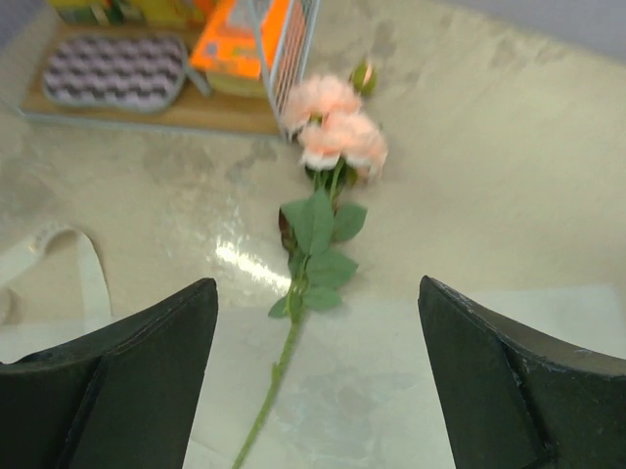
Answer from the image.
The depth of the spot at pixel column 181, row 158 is 0.38 m.
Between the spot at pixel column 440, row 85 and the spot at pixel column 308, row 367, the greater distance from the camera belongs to the spot at pixel column 440, row 85.
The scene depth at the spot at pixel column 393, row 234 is 0.34 m.
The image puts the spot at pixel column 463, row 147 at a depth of 0.36 m.
